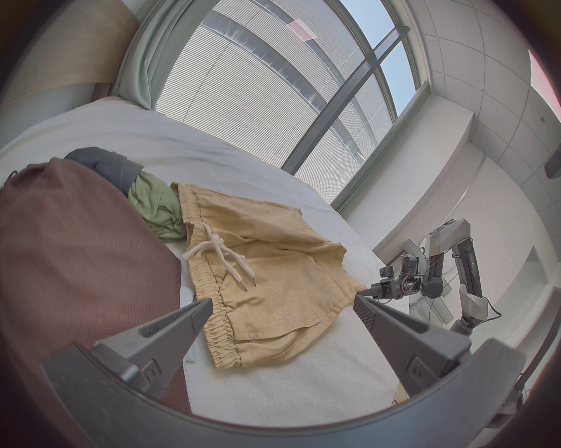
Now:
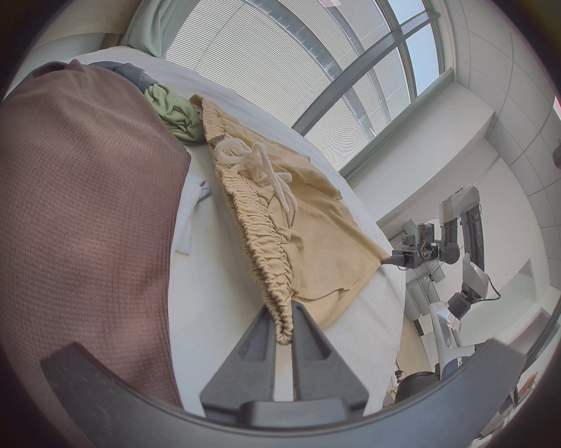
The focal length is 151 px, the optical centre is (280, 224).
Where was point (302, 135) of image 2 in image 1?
[293, 173]
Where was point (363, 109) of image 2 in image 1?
[349, 135]
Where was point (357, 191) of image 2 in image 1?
[352, 219]
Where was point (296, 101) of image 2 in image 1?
[285, 139]
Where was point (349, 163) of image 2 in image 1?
[342, 192]
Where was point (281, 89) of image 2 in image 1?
[270, 130]
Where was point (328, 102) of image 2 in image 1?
[316, 137]
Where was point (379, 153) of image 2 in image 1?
[371, 177]
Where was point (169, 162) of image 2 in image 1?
[163, 286]
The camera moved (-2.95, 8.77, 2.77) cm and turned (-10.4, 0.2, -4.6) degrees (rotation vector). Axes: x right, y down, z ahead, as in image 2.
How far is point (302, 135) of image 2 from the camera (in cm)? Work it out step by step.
Match in image 1: (293, 173)
Lens distortion: too large to triangulate
Estimated depth ≈ 136.4 cm
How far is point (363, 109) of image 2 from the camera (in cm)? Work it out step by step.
Match in image 1: (349, 135)
Lens distortion: too large to triangulate
Estimated depth ≈ 129.6 cm
